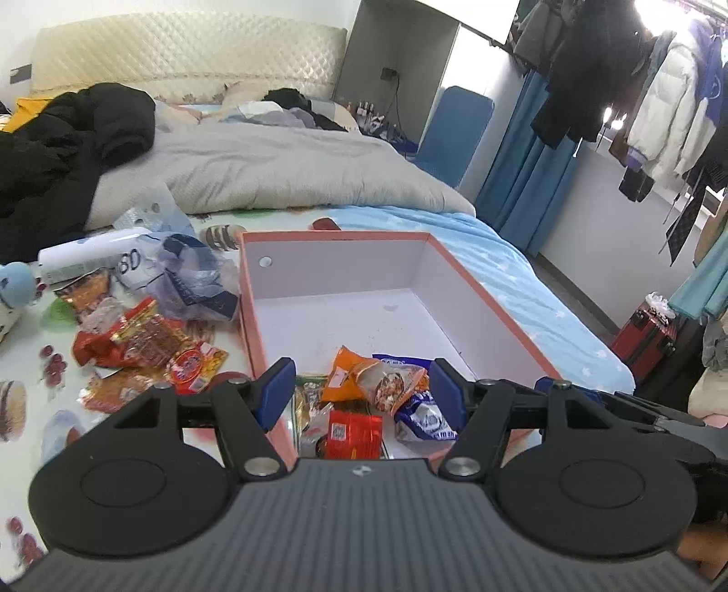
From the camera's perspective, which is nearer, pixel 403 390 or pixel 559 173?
pixel 403 390

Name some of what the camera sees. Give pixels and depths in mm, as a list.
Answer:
- orange-rimmed box [482,292]: 445 mm
- red foil pack [355,435]: 295 mm
- crumpled plastic bag [187,273]: 403 mm
- grey duvet [282,178]: 713 mm
- blue-and-white wrapper [426,419]: 345 mm
- orange packet [364,378]: 354 mm

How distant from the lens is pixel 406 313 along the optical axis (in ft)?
1.812

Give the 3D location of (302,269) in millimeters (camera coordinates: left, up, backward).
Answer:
(90, 25, -496)

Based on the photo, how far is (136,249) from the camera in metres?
0.410

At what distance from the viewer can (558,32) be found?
3.153ft

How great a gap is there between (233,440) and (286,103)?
5.086 ft

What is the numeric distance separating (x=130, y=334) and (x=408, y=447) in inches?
13.97

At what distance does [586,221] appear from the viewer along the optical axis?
185.4cm

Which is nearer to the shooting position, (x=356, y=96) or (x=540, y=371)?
(x=540, y=371)

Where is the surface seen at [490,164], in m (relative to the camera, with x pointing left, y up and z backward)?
(-0.912, 0.879, -2.227)

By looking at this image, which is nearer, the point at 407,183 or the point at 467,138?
the point at 407,183

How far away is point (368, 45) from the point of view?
1.678m

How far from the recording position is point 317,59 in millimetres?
1615

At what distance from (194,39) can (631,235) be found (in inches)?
105.69

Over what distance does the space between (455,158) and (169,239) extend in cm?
158.8

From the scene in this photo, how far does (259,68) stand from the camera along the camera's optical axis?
4.930 feet

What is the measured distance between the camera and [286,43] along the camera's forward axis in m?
1.478
